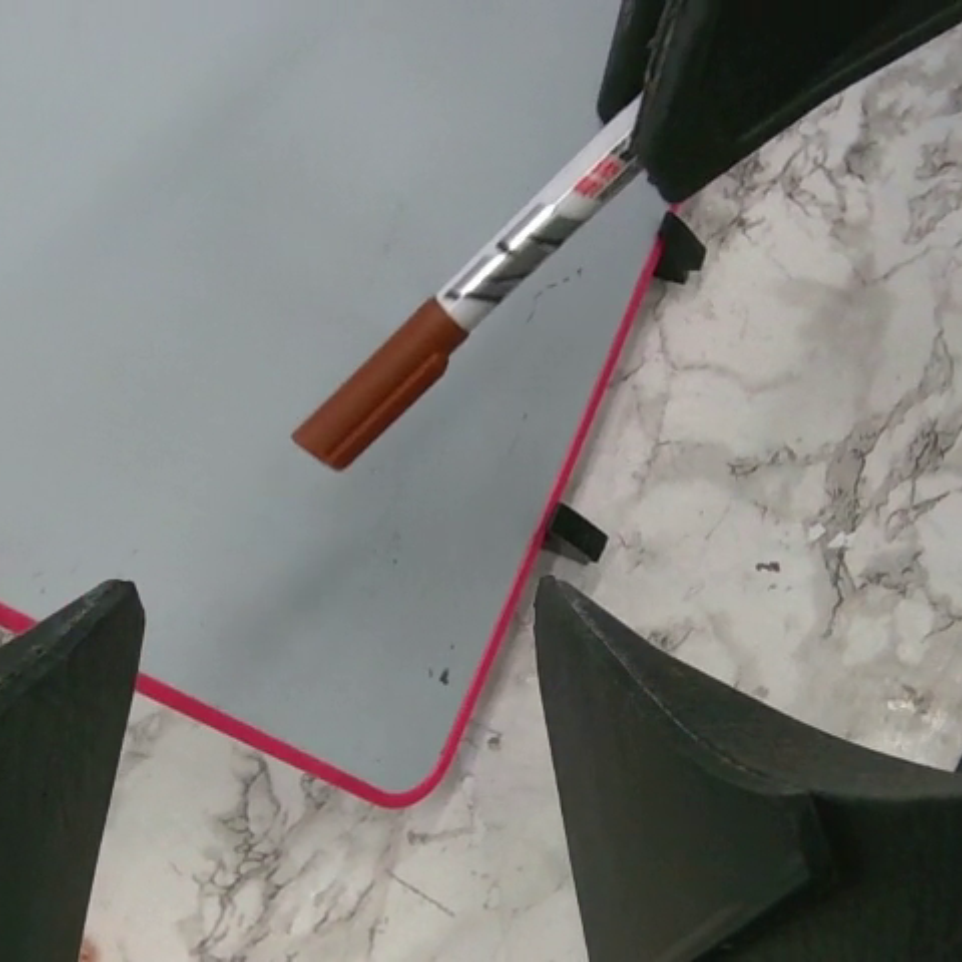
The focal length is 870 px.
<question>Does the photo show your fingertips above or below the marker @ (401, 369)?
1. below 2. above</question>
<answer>1</answer>
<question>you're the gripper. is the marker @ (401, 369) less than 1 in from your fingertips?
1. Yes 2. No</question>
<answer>2</answer>
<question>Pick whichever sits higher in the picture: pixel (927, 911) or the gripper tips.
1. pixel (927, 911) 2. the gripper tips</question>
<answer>2</answer>
